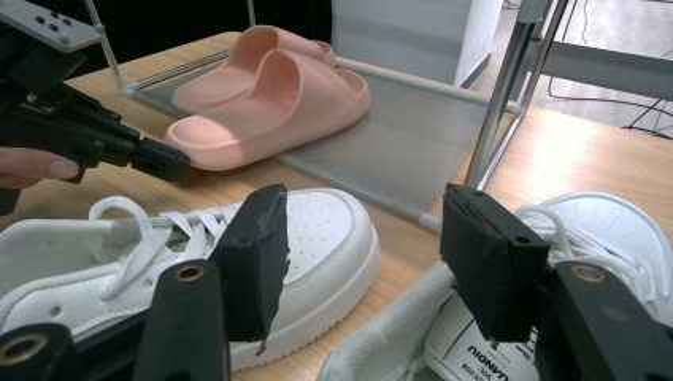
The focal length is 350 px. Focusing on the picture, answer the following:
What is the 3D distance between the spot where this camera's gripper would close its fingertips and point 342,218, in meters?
0.11

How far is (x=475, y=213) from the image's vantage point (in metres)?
0.09

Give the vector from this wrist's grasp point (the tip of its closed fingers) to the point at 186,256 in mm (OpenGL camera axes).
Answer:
(-78, -24, -46)

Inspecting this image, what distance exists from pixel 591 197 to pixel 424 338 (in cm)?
15.6

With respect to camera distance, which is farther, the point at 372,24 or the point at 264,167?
the point at 372,24

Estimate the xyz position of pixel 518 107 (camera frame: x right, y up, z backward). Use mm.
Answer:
(234, 106, -440)

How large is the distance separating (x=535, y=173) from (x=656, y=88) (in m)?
1.45

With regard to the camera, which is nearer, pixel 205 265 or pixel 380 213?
pixel 205 265

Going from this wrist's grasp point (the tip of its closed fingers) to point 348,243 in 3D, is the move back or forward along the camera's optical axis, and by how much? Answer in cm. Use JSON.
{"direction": "forward", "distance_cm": 9.6}

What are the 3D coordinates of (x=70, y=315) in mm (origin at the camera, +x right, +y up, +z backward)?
(-99, -47, -128)

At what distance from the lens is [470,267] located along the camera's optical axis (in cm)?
8.5

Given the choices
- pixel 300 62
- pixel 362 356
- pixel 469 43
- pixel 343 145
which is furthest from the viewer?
pixel 469 43

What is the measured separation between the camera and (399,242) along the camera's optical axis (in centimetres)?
27.8

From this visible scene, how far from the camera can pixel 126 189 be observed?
12.80 inches

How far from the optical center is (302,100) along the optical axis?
0.35 m

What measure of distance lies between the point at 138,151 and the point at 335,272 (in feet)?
0.61

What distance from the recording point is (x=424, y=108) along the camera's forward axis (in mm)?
447

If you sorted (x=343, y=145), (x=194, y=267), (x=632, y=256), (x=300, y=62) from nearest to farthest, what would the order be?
(x=194, y=267) → (x=632, y=256) → (x=300, y=62) → (x=343, y=145)

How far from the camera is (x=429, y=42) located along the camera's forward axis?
1.68 m

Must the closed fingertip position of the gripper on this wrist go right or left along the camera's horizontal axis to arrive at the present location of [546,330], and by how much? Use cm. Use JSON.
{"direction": "right", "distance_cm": 3.4}

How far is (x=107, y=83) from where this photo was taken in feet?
1.67

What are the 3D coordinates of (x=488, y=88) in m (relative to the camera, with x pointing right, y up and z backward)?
(0.877, 0.585, -1.979)

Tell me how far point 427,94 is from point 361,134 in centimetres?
14.3

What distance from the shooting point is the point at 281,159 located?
0.36m

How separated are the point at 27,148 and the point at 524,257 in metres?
0.29

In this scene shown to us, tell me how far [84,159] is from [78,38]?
7.9 centimetres
